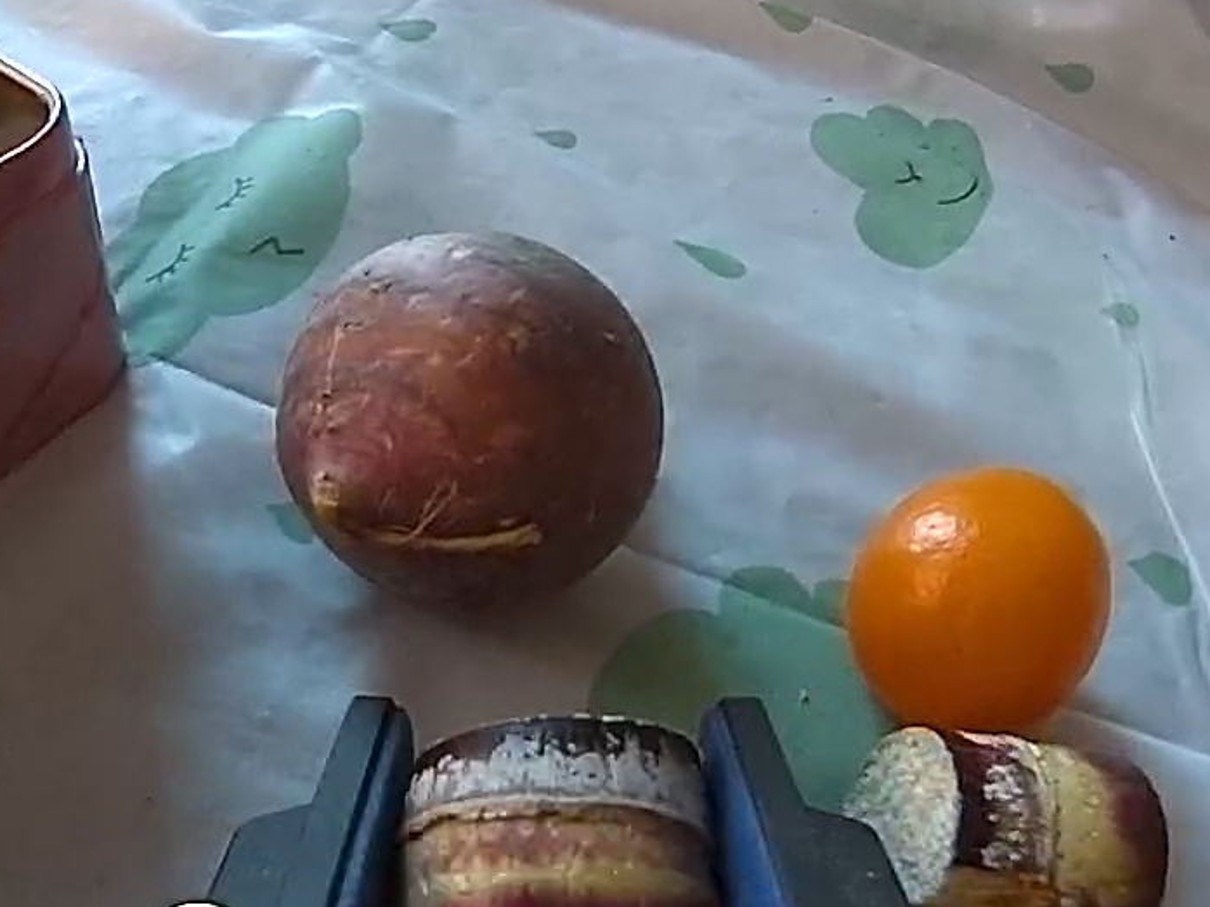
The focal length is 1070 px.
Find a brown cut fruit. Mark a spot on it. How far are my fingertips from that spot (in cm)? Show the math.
Where the fingertips would meet: at (554, 747), depth ~ 12.9 cm
Brown cut fruit: at (470, 422), depth ~ 11.4 cm
Ahead = object depth - fingertip depth = 11.4 - 12.9 = -1.5 cm
Right of the fingertips ~ -0.9 cm
Down from the fingertips ~ -4.0 cm
Straight-line distance = sqrt(ahead**2 + right**2 + down**2) = sqrt((-1.5)**2 + (-0.9)**2 + (-4.0)**2) = 4.4 cm
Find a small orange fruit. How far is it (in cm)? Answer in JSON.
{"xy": [982, 587], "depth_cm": 12.2}
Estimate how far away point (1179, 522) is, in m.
0.167
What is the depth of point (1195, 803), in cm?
13.1
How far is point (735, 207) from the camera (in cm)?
21.0
